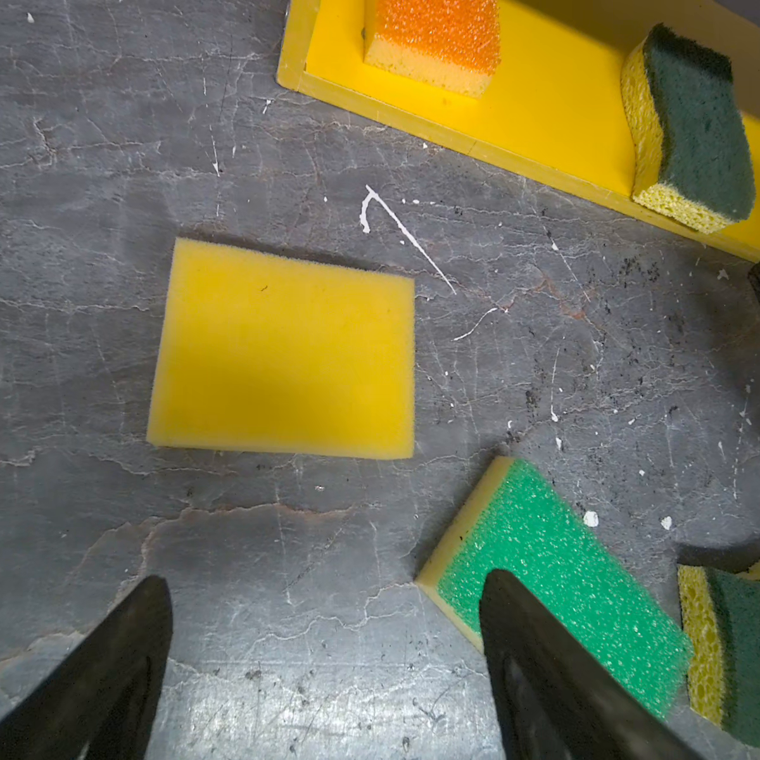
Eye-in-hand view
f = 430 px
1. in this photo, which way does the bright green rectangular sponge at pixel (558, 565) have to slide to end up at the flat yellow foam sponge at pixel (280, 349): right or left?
left
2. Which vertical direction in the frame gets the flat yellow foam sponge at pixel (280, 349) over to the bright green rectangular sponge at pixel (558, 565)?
down
